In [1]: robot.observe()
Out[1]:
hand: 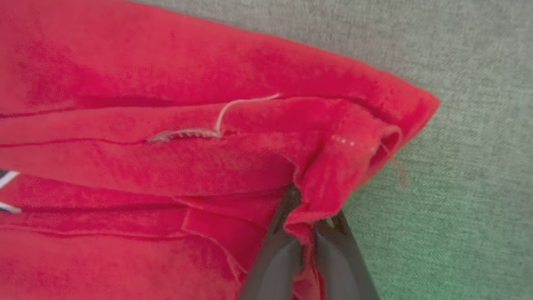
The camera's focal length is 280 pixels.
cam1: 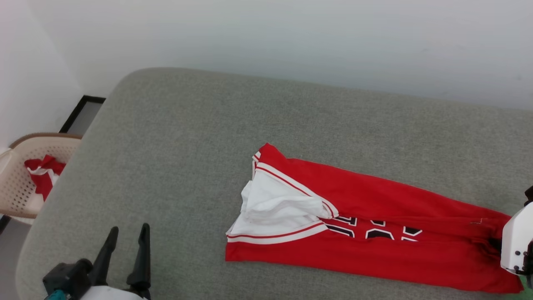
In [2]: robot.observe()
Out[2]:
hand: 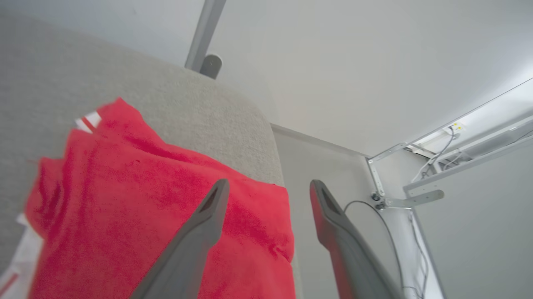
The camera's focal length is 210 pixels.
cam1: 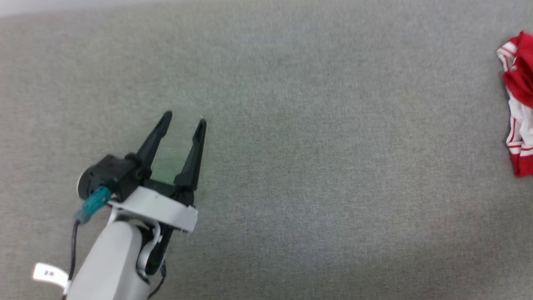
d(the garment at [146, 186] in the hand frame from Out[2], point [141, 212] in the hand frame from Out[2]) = 2 cm
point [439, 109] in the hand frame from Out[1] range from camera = 8 cm
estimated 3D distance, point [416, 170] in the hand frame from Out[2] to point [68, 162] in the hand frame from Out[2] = 167 cm
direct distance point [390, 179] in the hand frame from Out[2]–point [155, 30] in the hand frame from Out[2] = 120 cm
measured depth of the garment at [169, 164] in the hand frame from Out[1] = 9 cm
